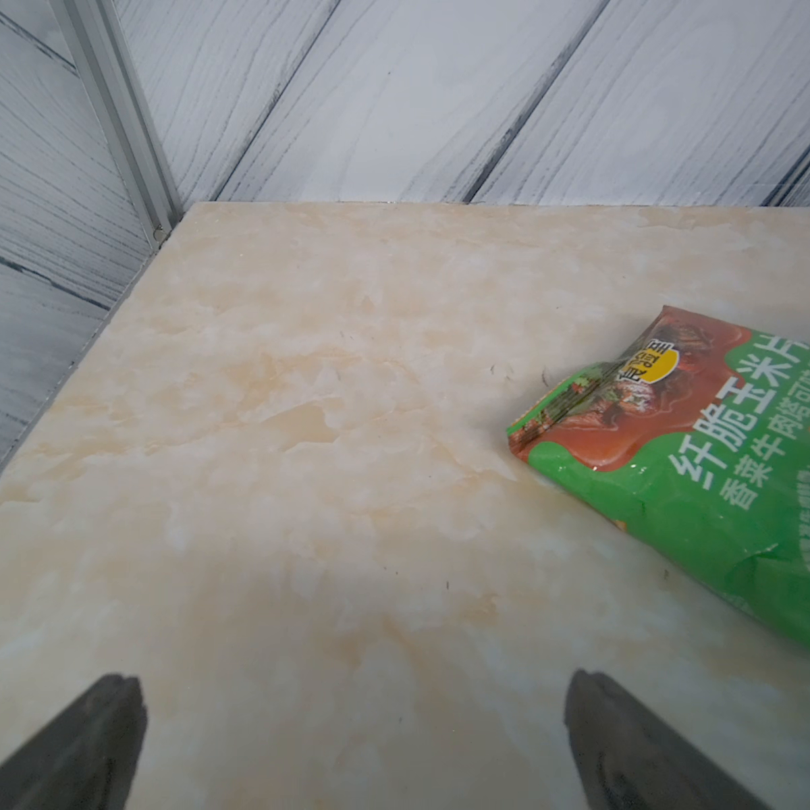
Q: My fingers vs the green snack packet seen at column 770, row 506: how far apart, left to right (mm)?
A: 145 millimeters right
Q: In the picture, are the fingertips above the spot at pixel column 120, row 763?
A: yes
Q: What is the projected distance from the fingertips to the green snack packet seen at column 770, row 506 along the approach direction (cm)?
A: 6.3 centimeters
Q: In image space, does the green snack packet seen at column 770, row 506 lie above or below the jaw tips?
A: above
